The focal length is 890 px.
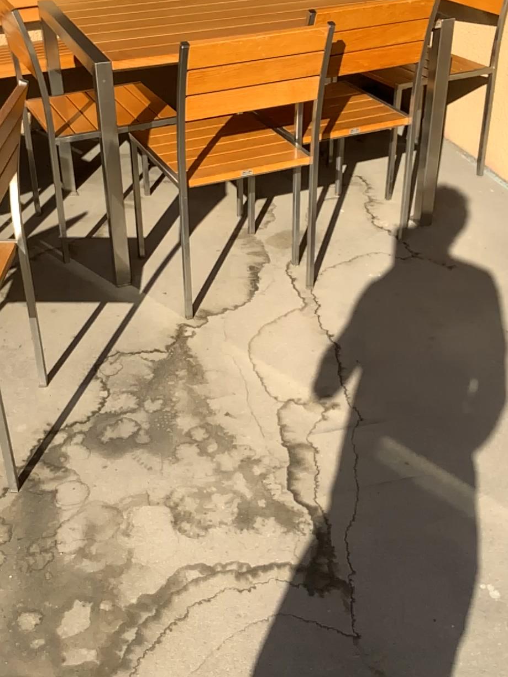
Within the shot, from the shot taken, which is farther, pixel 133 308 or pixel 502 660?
pixel 133 308

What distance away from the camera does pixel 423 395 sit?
7.95 ft

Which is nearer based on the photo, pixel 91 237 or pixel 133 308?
pixel 133 308

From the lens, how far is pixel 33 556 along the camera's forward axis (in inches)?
75.8

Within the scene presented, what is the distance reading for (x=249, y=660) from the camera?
67.2 inches

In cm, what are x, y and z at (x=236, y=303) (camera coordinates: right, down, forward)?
(-6, -11, 284)

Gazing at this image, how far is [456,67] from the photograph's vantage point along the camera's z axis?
3739 millimetres

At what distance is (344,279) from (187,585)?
1.41 metres

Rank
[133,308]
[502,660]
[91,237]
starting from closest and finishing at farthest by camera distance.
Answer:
1. [502,660]
2. [133,308]
3. [91,237]

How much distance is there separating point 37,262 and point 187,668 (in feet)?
5.87

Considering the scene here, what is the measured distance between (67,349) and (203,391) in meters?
0.46

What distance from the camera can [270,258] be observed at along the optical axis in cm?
310

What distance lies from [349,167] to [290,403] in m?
1.72

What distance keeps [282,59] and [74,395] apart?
1090mm

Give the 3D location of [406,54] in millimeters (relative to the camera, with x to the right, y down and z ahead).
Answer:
(475, -882, 2770)

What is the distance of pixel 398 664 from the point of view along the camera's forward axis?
5.58 feet

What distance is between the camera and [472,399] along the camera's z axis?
2402 millimetres

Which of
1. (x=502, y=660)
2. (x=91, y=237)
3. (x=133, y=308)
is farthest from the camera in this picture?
(x=91, y=237)

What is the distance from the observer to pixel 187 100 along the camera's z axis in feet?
7.73

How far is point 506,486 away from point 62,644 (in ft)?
3.50

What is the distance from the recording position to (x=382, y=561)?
75.4 inches

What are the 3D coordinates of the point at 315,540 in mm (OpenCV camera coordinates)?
(135, 444, 1971)
